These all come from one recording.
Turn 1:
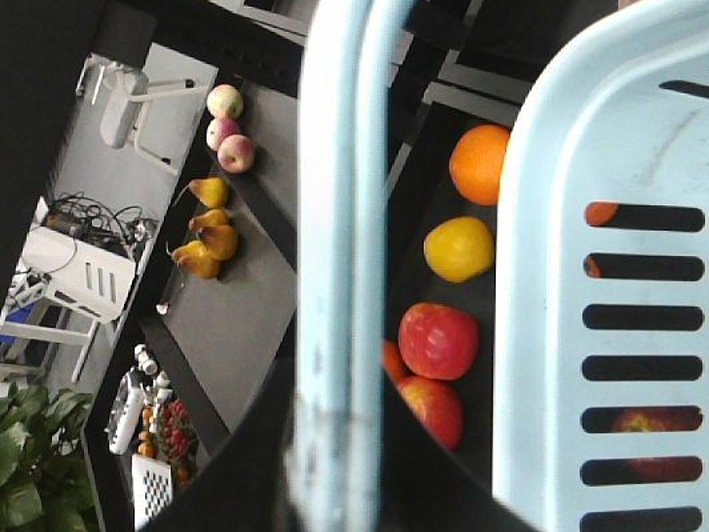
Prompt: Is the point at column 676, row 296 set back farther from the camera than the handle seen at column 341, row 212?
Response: yes

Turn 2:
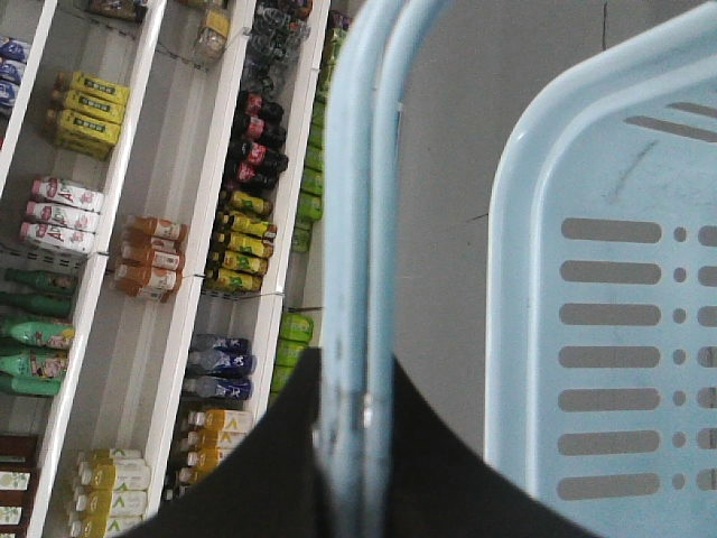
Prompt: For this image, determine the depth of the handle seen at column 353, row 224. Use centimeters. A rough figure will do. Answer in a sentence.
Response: The handle seen at column 353, row 224 sits about 10 cm away.

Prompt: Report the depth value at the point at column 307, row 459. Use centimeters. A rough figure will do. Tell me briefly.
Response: Somewhere near 8 cm.

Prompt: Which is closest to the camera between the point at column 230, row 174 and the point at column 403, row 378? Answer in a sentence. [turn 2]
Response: The point at column 403, row 378 sits closer.

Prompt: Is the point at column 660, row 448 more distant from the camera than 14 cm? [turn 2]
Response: yes

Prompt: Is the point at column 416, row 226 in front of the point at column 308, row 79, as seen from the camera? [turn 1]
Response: no

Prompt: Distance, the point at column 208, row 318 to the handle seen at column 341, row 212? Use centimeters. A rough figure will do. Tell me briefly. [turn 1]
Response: Straight line: 142 cm.

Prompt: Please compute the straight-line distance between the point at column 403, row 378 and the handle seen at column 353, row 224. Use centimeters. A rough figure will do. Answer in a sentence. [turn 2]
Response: I'd say 3 cm.

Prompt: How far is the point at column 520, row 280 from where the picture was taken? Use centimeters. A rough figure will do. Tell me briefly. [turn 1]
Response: Estimated at 22 cm.

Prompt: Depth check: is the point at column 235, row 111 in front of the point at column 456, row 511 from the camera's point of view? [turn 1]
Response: no

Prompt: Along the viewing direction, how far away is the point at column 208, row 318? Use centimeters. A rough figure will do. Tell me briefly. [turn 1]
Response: Depth: 146 cm.

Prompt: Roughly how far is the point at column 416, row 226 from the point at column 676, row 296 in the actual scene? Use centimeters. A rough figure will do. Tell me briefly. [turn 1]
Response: ~70 cm

